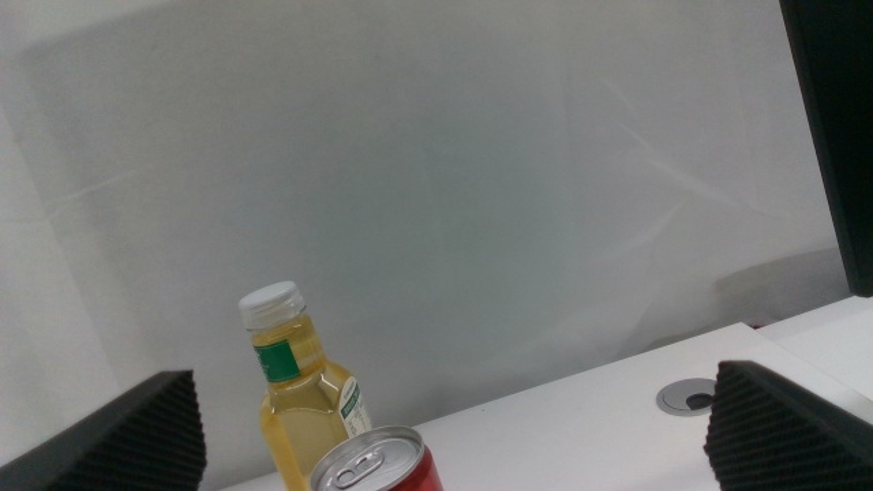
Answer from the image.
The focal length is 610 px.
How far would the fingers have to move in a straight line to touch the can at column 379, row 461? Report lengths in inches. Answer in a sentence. From the fingertips, the distance to the can at column 379, row 461 comes to 7 inches.
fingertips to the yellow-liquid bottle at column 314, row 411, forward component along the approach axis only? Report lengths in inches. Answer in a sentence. Projected onto the approach axis, the distance from the fingertips to the yellow-liquid bottle at column 314, row 411 comes to 10 inches.
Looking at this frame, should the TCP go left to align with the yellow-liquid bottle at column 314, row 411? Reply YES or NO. YES.
